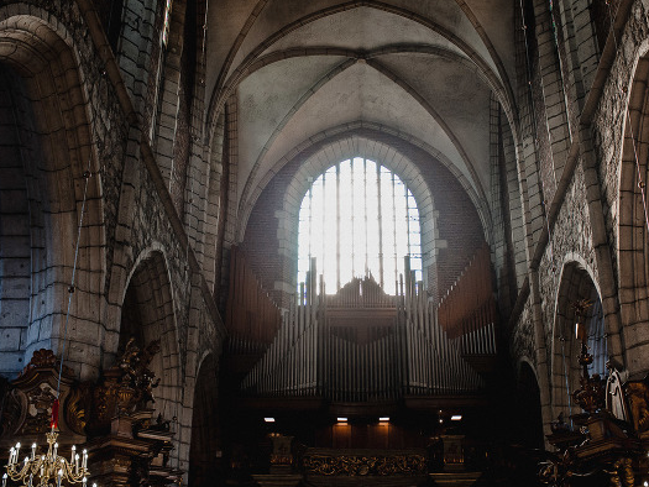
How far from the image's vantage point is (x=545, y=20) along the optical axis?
1585 cm

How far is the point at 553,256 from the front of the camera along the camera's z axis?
14932 millimetres

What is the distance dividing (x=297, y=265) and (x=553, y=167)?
1034 cm

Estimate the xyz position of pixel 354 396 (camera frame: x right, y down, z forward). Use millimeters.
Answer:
(634, 3251, 18779)

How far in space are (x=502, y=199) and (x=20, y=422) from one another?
15.2 meters

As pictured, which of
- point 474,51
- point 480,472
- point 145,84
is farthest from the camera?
point 474,51

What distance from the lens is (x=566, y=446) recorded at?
11014mm

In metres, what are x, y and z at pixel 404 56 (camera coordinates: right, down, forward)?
(2.02, -4.72, 22.04)

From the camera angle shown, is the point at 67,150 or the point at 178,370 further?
the point at 178,370

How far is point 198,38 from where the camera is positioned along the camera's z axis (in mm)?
17914

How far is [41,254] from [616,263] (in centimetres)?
709

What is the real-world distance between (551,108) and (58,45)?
8.42 metres

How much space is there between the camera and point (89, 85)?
10.7m

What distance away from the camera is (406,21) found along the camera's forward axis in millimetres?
20563

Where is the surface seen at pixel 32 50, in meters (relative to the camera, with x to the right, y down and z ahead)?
(-3.19, -2.12, 9.69)

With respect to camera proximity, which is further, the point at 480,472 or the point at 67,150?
the point at 480,472

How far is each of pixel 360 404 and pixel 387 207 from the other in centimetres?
752

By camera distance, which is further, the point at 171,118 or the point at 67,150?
the point at 171,118

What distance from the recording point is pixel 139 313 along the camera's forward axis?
14.4 m

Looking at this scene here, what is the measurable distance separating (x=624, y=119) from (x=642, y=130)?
11.5 inches

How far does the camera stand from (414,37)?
2098 centimetres

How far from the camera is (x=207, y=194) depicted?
61.0 feet

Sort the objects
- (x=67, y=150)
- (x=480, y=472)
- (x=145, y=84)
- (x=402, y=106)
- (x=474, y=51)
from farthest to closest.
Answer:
(x=402, y=106)
(x=474, y=51)
(x=480, y=472)
(x=145, y=84)
(x=67, y=150)
